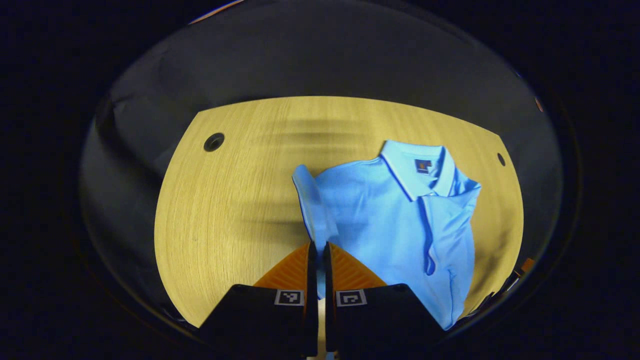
camera-to-point at (264,153) distance:
28 cm
farther object (the point at (229,239) | the point at (275,90)):
the point at (275,90)
camera range to the point at (223,136):
31 cm
the point at (265,205) camera depth:
24 cm
